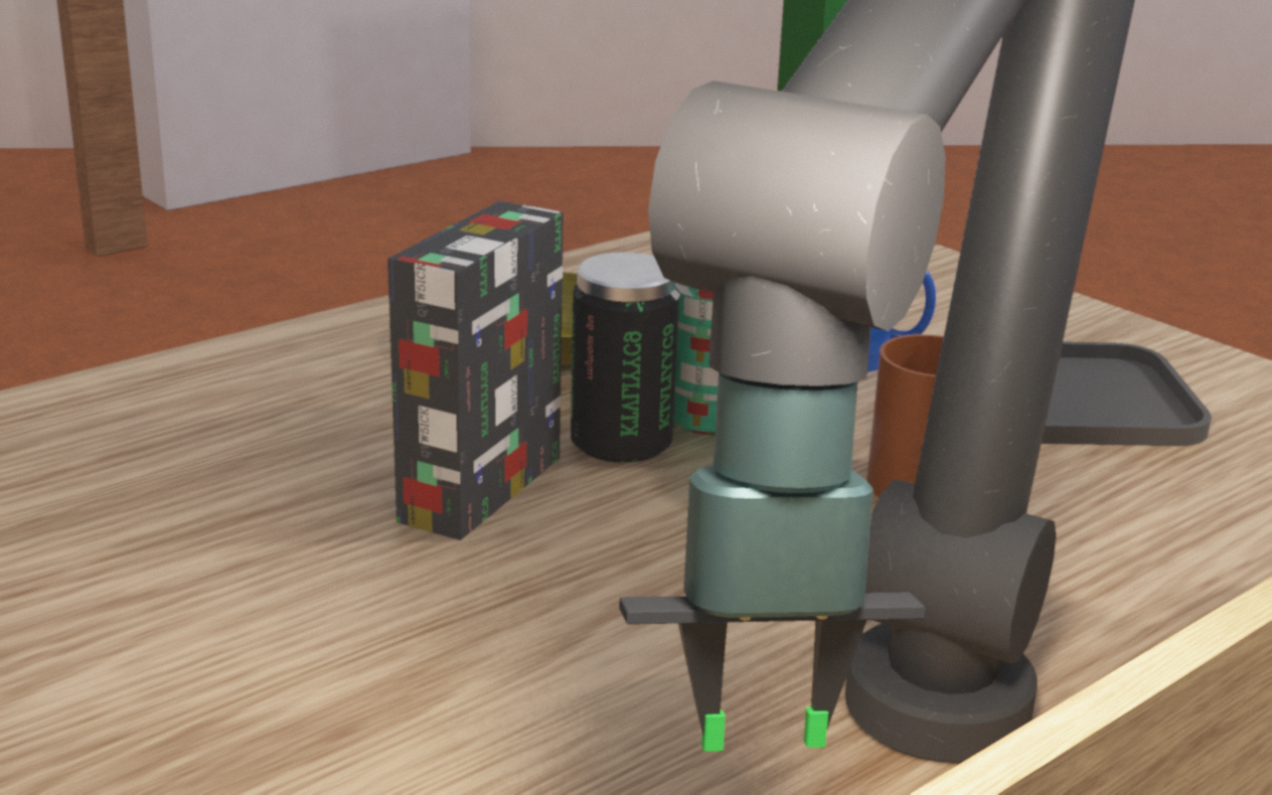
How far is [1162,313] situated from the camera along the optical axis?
3449mm

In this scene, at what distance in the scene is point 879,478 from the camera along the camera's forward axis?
4.105 feet

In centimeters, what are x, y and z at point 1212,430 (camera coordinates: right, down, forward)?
(49.9, 2.9, 139.0)

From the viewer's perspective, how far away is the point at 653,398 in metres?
1.275

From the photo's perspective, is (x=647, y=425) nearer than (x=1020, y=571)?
No

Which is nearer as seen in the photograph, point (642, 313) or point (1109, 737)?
point (1109, 737)

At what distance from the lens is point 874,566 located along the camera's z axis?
93.8 cm

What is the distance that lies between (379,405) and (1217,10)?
151.62 inches

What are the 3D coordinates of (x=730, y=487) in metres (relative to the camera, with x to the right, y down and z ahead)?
(0.039, 0.037, 0.668)

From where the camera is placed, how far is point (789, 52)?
2663 mm

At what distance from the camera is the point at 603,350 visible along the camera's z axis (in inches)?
49.34

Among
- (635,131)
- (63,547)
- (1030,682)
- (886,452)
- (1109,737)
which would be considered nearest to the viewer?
(1109,737)

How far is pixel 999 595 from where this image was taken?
90.5cm

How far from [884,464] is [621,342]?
22.5 cm

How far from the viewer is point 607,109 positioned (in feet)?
14.613

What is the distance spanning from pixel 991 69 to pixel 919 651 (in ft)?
12.607

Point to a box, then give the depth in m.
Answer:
(475, 365), 1.137 m

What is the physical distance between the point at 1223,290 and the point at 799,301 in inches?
126.39
